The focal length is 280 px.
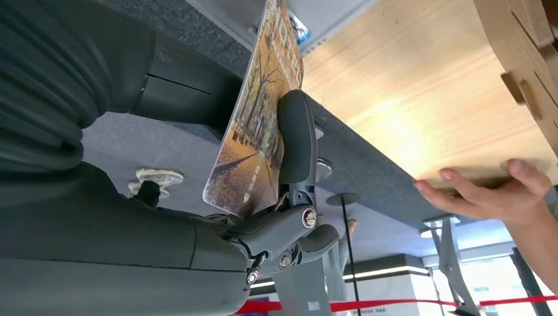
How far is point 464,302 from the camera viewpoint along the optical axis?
9.305 feet

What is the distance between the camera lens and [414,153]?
32.5 cm
